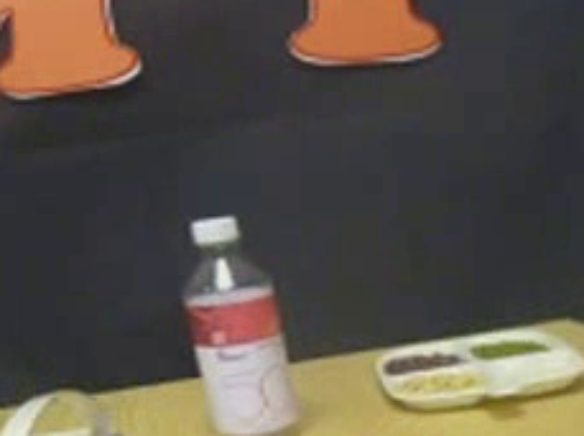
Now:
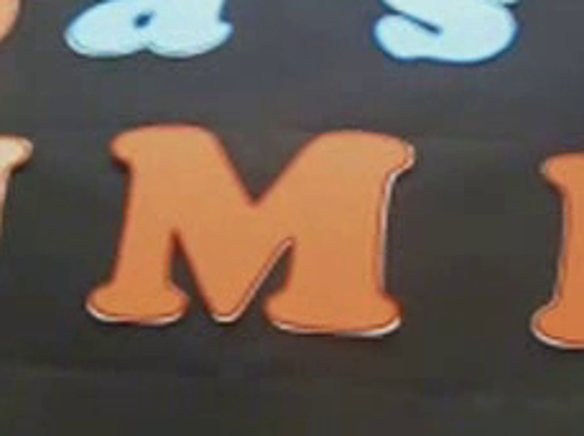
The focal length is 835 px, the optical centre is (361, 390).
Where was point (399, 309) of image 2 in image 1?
[137, 54]
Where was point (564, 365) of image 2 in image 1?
[336, 85]
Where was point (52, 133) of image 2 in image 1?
out of view
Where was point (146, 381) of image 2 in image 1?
out of view
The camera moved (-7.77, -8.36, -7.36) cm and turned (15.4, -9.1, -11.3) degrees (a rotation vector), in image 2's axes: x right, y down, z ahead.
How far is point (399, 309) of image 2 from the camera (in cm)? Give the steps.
Match in image 1: (137, 54)
Lens distortion: too large to triangulate
Estimated depth ≈ 90.1 cm
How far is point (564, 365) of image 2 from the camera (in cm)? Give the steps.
Match in image 1: (336, 85)
Lens distortion: too large to triangulate
Estimated depth ≈ 90.1 cm
